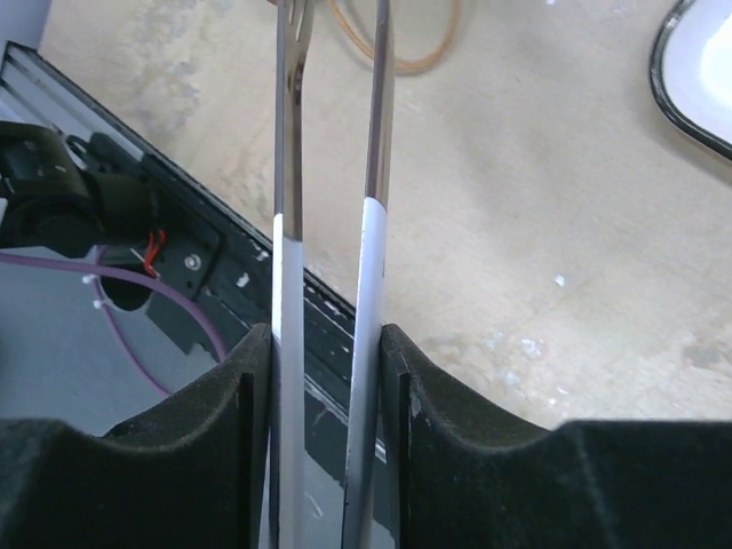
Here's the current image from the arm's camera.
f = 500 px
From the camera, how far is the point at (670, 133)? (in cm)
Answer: 27.4 cm.
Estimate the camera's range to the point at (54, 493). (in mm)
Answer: 33 mm.
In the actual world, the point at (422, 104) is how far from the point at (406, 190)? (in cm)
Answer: 5.7 cm.
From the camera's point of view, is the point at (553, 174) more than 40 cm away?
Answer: Nope.
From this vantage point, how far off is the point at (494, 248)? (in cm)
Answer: 31.9 cm.
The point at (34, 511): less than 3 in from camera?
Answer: Yep.
